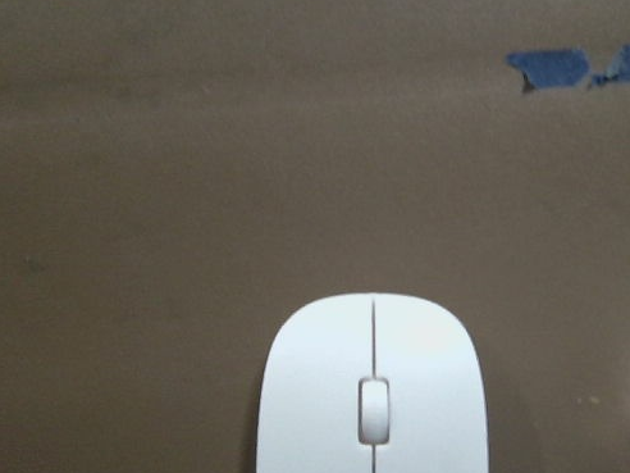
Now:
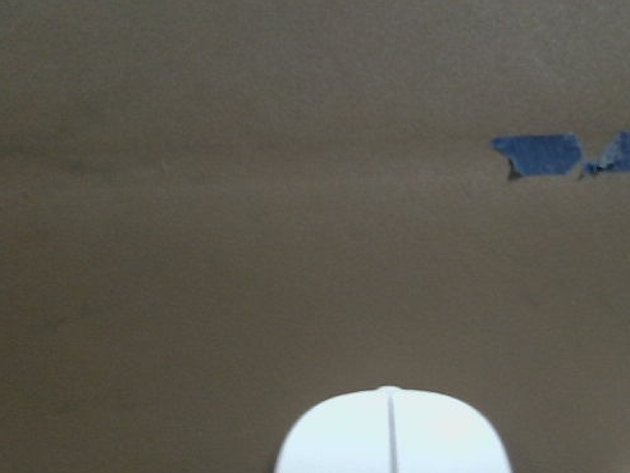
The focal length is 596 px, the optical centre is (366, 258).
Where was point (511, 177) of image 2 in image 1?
[525, 90]
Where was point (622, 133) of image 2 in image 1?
[626, 47]
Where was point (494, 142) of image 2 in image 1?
[509, 58]
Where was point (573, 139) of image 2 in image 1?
[580, 53]
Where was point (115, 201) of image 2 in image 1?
[161, 124]
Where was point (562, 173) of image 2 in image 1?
[572, 85]
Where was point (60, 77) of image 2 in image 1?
[106, 10]
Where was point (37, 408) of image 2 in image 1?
[95, 318]
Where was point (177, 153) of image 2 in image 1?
[217, 77]
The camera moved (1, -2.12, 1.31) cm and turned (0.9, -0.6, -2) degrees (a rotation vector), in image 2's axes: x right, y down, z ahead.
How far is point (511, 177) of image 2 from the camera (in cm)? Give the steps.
Match in image 1: (525, 90)
Lens distortion: small
Without the rotation = (525, 90) rotated by (-0.9, 0.6, 2) degrees = (537, 105)
Parallax in y = 105 - 177 = -72 px
Pixels from centre = 105 - 258 = -153 px
Depth = (focal length * move down - pixels from centre * move ahead) / parallax = (596 * (-2.12) - (-153) * 1.31) / (-72) = (-1263.52 - (-200.43)) / (-72) = -1063.09 / (-72) = 14.8 cm
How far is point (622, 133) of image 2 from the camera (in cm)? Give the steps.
Match in image 1: (626, 47)
Lens distortion: small
Without the rotation = (626, 47) rotated by (-0.9, 0.6, 2) degrees = (639, 66)
Parallax in y = 66 - 133 = -67 px
Pixels from centre = 66 - 258 = -192 px
Depth = (focal length * move down - pixels from centre * move ahead) / parallax = (596 * (-2.12) - (-192) * 1.31) / (-67) = (-1263.52 - (-251.52)) / (-67) = -1012 / (-67) = 15.1 cm
